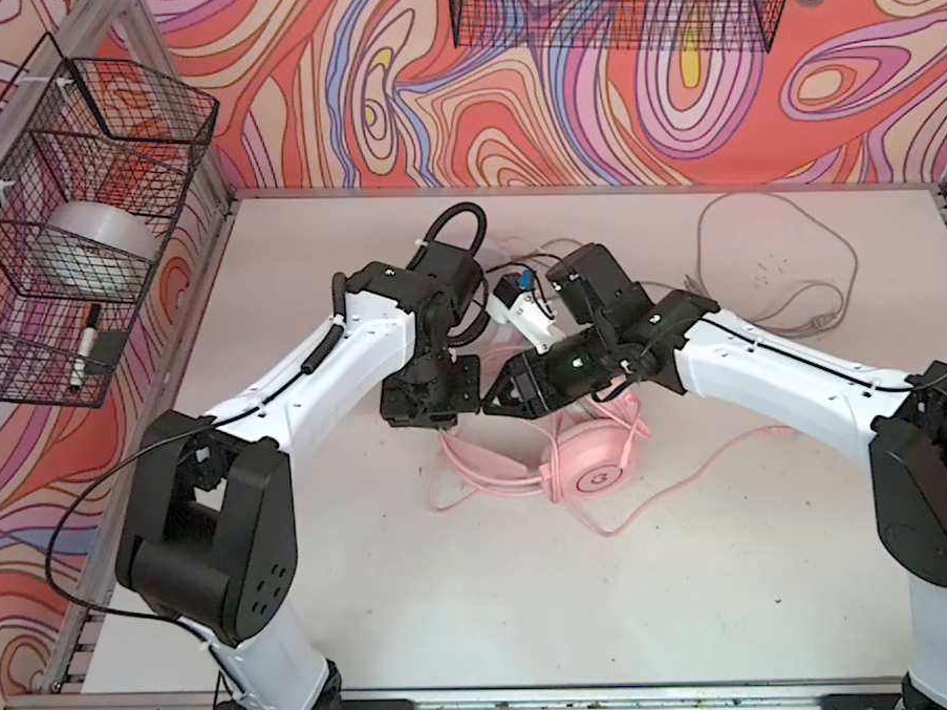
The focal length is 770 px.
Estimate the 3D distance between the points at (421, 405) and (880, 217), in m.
0.821
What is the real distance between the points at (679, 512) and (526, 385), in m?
0.289
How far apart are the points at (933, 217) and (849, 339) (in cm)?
30.8
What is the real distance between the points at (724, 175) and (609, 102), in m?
0.243
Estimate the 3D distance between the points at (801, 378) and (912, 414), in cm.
7.7
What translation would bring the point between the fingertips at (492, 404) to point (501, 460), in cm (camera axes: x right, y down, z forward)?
1.3, 5.2, -3.8
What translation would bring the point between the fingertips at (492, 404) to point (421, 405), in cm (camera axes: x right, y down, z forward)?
-6.6, -1.1, -6.7
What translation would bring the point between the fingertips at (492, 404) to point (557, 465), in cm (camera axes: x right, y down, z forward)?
7.1, 5.1, -5.7
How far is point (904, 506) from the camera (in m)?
0.506
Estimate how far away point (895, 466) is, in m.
0.489
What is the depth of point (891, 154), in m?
1.262
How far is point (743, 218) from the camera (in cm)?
122.1
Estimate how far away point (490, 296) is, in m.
0.795
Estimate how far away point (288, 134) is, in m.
1.194
